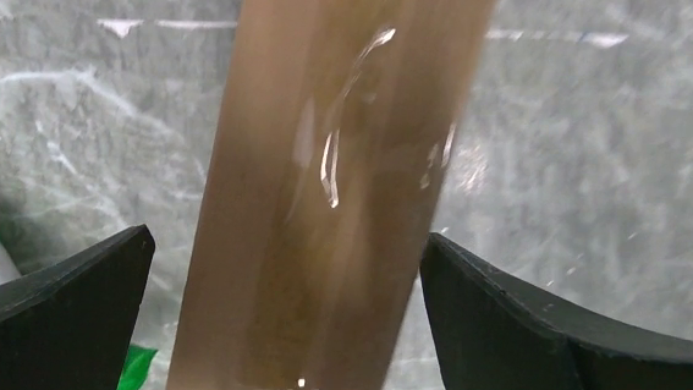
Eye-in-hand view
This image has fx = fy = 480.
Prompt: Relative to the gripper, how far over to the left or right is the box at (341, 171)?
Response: Right by 16 mm

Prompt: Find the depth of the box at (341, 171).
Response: 121 mm

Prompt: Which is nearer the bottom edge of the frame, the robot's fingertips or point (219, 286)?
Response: Point (219, 286)

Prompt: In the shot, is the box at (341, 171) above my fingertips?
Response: Yes

